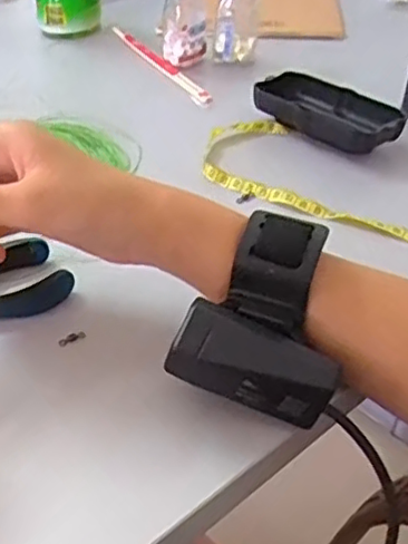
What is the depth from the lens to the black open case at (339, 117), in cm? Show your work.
Opposite edges: (254, 84), (395, 140)
Physical size parallel to the image plane ≈ 11.2 cm
Size in pixels = √((395 - 254)² + (140 - 84)²) = 152 px
Focal length ≈ 680 px
Distance = focal length · physical size / size in pixels = 680 · 11.2 / 152 = 50.1 cm
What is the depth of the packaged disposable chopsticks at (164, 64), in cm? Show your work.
Opposite edges: (114, 26), (208, 104)
Physical size parallel to the image plane ≈ 11.0 cm
Size in pixels = √((208 - 114)² + (104 - 26)²) = 122 px
Distance = focal length · physical size / size in pixels = 680 · 11.0 / 122 = 61.3 cm
